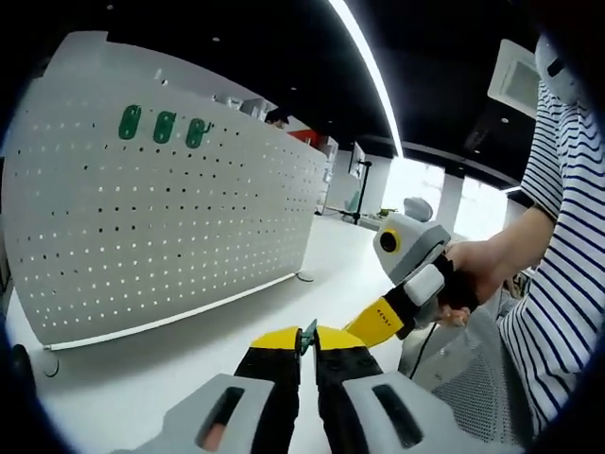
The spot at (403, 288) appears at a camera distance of 12.6 centimetres.
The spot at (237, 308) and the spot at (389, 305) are 35.0 centimetres apart.
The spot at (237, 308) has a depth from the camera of 38.4 centimetres.
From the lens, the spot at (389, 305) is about 11.6 centimetres away.
